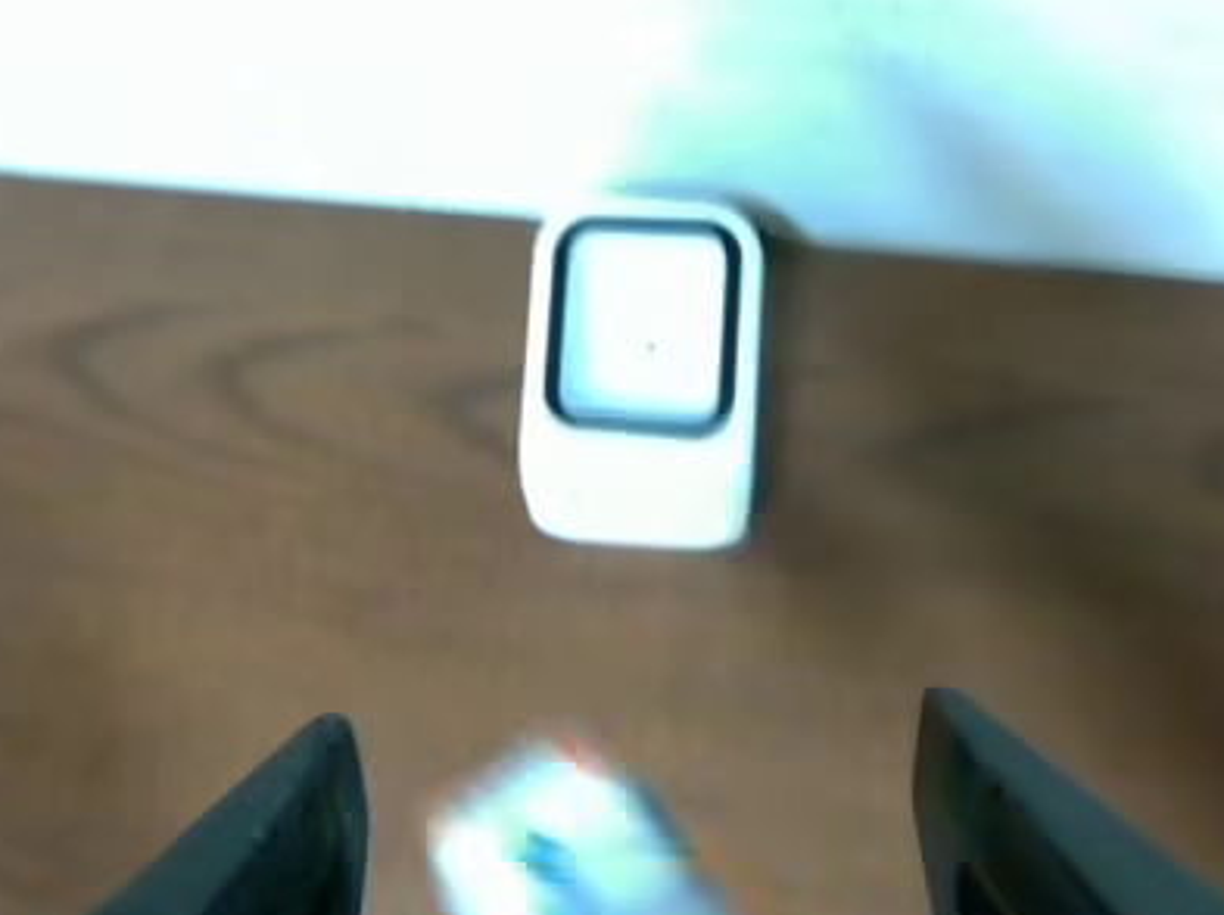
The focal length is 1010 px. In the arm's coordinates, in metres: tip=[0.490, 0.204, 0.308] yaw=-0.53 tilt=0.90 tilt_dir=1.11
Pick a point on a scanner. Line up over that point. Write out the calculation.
Scanner: pixel (643, 375)
Where the gripper would land: (689, 901)
Error right in the image ≈ -0.011 m
Error up in the image ≈ 0.178 m
Image right, in the arm's axes = (cos(yaw), sin(yaw)) = (cos(-0.53), sin(-0.53)) = (0.863, -0.506)
Image up, in the arm's axes = (-sin(yaw), cos(yaw)) = (0.506, 0.863)
Move = error right × image right + error up × image up = -0.011 × (0.863, -0.506) + 0.178 × (0.506, 0.863) = (0.081, 0.159) m
Target = tip + move = (0.490, 0.204) + (0.081, 0.159) = (0.571, 0.363) m
Length of the move = √(0.081² + 0.159²) = 0.178 m
Lined up before the move (within 0.02 m)? 0.178 ≥ 0.02, so no
